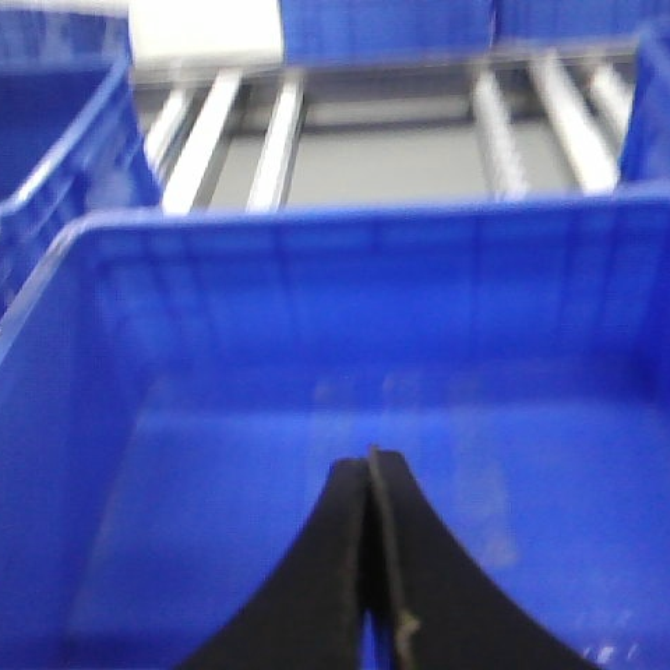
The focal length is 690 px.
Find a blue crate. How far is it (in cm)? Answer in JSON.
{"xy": [324, 31], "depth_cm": 141.9}
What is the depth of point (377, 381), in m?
0.563
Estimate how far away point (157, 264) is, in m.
0.499
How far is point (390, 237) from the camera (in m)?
0.477
